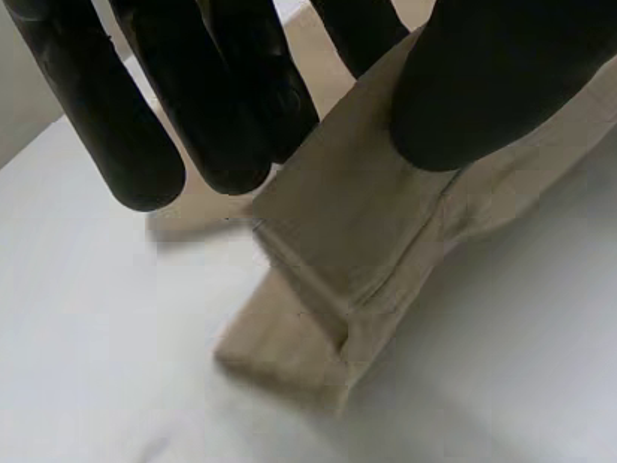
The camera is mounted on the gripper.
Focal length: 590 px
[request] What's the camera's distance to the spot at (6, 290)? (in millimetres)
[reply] The camera is 589mm from the spot at (6, 290).
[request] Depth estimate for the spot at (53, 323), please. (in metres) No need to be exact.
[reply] I'd say 0.53m.
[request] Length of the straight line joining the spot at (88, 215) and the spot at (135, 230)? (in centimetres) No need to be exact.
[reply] ~8cm
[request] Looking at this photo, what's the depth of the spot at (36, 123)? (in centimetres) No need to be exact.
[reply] Somewhere near 76cm.
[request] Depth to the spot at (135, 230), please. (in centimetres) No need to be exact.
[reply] Roughly 55cm from the viewpoint.
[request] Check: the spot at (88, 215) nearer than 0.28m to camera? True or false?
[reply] false
